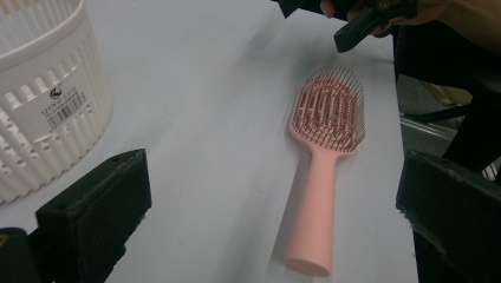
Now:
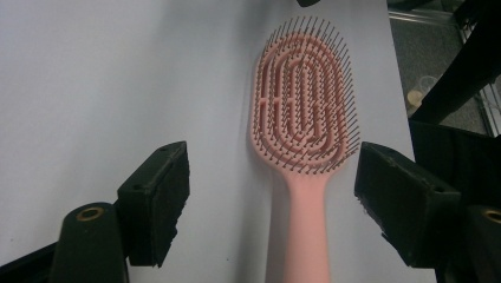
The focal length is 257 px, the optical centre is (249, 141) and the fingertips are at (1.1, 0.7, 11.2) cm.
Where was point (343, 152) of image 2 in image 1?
[353, 145]
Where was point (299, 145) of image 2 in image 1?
[322, 134]
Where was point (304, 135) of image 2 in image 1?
[326, 130]
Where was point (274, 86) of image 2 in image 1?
[310, 103]
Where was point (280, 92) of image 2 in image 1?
[313, 106]
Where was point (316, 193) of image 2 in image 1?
[329, 160]
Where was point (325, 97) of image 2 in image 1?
[344, 115]
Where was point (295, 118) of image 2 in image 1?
[322, 121]
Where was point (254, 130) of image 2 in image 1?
[292, 122]
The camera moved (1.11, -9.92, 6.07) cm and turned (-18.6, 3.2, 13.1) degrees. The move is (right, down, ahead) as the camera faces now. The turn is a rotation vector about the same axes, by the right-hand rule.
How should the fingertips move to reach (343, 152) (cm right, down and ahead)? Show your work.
Match in image 1: (353, 145)
Lens distortion: small
Without the rotation = (353, 145) rotated by (18.6, -3.2, -13.1) degrees = (331, 37)
Shift in y = 37 - 152 = -115 px
Pixels from centre = 37 - 141 = -104 px
Depth = (focal length × move down - pixels from centre × move ahead) / shift = (257 × (-9.92) - (-104) × 6.07) / (-115) = (-2549.44 - (-631.28)) / (-115) = -1918.16 / (-115) = 16.7 cm
Right of the camera = (x - centre x) × depth / focal length = (343 - 249) × 16.7 / 257 = 6.1 cm
Down from the camera = (y - centre y) × depth / focal length = (152 - 141) × 16.7 / 257 = 0.7 cm
From the fingertips = (right, down, depth) - fingertips = (6.1, 0.7, 16.7) - (1.1, 0.7, 11.2) = (5.0, 0.0, 5.5) cm
Would closing now pinch that exact spot? no
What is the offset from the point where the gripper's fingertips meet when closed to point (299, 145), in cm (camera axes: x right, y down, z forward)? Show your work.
Match in image 1: (322, 134)
Lens distortion: small
Without the rotation = (322, 134) rotated by (18.6, -3.2, -13.1) degrees = (298, 32)
Shift in y = 32 - 145 = -113 px
Pixels from centre = 32 - 141 = -109 px
Depth = (focal length × move down - pixels from centre × move ahead) / shift = (257 × (-9.92) - (-109) × 6.07) / (-113) = (-2549.44 - (-661.63)) / (-113) = -1887.81 / (-113) = 16.7 cm
Right of the camera = (x - centre x) × depth / focal length = (299 - 249) × 16.7 / 257 = 3.2 cm
Down from the camera = (y - centre y) × depth / focal length = (145 - 141) × 16.7 / 257 = 0.3 cm
From the fingertips = (right, down, depth) - fingertips = (3.2, 0.3, 16.7) - (1.1, 0.7, 11.2) = (2.1, -0.4, 5.5) cm
Would closing now pinch that exact spot? no
